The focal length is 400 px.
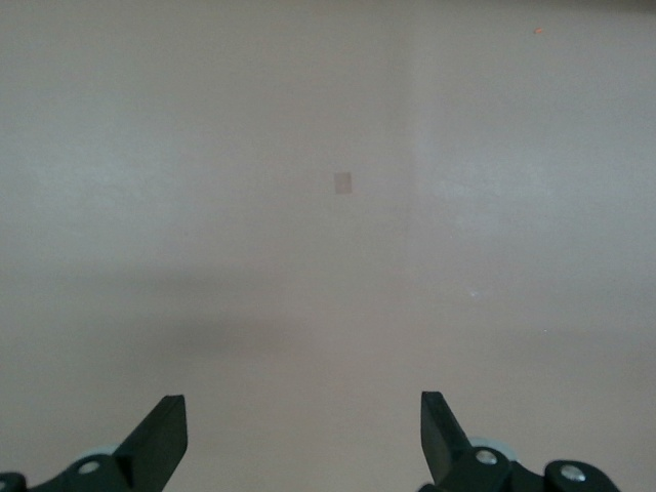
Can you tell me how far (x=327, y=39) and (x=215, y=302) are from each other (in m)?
0.402

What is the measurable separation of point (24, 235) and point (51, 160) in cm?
11.7

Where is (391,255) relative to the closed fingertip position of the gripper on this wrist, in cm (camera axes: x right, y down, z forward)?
(9.6, -5.5, 40.3)

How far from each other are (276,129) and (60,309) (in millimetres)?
411

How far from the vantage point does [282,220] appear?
56.6 cm

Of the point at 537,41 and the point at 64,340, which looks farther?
the point at 64,340

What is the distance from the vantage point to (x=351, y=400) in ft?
1.923

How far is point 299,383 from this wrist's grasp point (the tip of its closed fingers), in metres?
0.444

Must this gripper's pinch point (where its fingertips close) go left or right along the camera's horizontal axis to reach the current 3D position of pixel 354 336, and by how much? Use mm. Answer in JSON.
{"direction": "right", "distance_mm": 44}

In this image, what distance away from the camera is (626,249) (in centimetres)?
55.8

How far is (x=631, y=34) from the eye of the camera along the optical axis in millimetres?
534

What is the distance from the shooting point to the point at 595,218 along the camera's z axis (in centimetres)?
55.6

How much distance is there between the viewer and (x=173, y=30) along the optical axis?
545 millimetres

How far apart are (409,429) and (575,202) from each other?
0.406m

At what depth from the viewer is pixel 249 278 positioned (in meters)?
0.573

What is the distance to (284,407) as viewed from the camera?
589 mm

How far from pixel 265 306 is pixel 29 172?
1.280ft

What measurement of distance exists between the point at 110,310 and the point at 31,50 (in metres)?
0.379

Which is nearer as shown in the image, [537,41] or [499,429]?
[537,41]

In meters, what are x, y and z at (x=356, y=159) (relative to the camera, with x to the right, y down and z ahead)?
(0.035, -0.127, 0.556)

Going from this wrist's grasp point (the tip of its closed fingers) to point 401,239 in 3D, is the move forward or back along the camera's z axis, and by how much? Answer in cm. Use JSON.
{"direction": "forward", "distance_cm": 40.0}

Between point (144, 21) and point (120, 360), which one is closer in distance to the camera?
point (144, 21)

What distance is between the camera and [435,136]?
21.71 inches

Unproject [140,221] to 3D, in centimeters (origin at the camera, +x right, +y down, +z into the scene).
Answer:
(-27.3, -4.1, 56.8)

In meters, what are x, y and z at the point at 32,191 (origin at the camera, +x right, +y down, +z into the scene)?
(-0.430, -0.085, 0.566)
